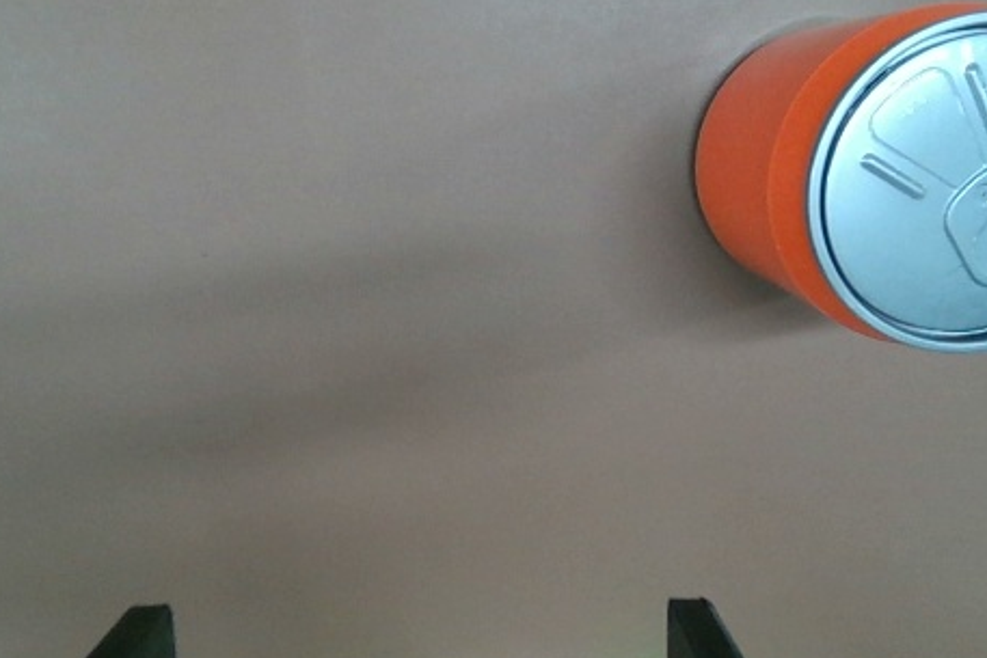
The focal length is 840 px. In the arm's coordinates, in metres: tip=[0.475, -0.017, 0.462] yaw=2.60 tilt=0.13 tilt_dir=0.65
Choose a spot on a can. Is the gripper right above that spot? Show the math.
Can: pixel (936, 167)
Where the gripper would land: (487, 243)
Gap right in the image ≈ 0.219 m
Gap up in the image ≈ 0.068 m
Image right, in the arm's axes = (cos(yaw), sin(yaw)) = (cos(2.60), sin(2.60)) = (-0.857, 0.516)
Image up, in the arm's axes = (-sin(yaw), cos(yaw)) = (-0.516, -0.857)
Move = gap right · image right + gap up · image up = 0.219 · (-0.857, 0.516) + 0.068 · (-0.516, -0.857) = (-0.223, 0.055) m
New position = tip + move = (0.475, -0.017) + (-0.223, 0.055) = (0.252, 0.038) m
Distance to move = √((-0.223)² + 0.055²) = 0.230 m
Lined up (within 0.02 m)? 0.230 ≥ 0.02, so no
